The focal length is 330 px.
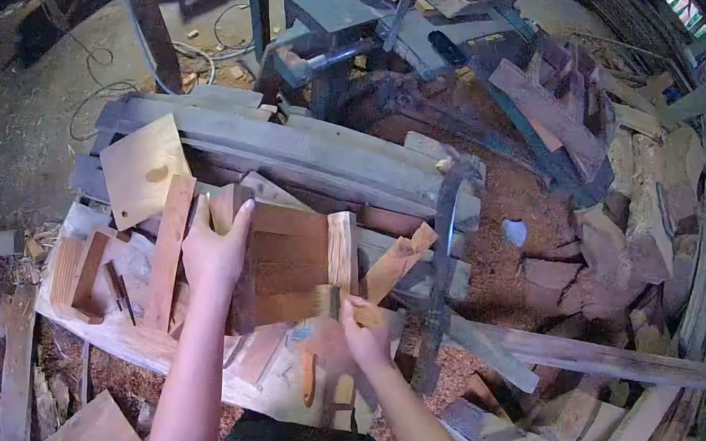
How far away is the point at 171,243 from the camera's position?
0.55 metres

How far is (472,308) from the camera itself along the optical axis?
4.468 feet

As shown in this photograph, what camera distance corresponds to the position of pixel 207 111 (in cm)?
67.5

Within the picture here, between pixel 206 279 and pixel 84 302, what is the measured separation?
0.48m

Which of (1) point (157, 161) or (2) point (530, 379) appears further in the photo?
(2) point (530, 379)

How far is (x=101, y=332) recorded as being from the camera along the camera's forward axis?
510 mm

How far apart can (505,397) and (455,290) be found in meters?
0.90

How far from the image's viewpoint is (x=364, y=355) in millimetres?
421

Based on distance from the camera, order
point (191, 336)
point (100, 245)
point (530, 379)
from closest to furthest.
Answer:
point (191, 336) < point (100, 245) < point (530, 379)

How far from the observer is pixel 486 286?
1.40 metres

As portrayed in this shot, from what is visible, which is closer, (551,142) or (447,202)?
(447,202)

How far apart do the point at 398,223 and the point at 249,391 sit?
501 millimetres

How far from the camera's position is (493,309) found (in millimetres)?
1343

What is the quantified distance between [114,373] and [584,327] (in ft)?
7.15

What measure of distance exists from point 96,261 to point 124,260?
71 millimetres

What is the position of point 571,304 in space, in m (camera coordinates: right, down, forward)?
(1.061, 0.352, 1.256)

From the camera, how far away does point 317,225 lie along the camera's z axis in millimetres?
586

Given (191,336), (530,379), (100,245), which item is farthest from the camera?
(530,379)

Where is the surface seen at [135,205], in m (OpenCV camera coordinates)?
(-0.430, -0.042, 0.545)

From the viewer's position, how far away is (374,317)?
0.43 metres

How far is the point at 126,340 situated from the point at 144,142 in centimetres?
42.9

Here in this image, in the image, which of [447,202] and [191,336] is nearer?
[191,336]

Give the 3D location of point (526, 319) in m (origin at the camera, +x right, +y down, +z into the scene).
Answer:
(0.824, 0.429, 1.312)
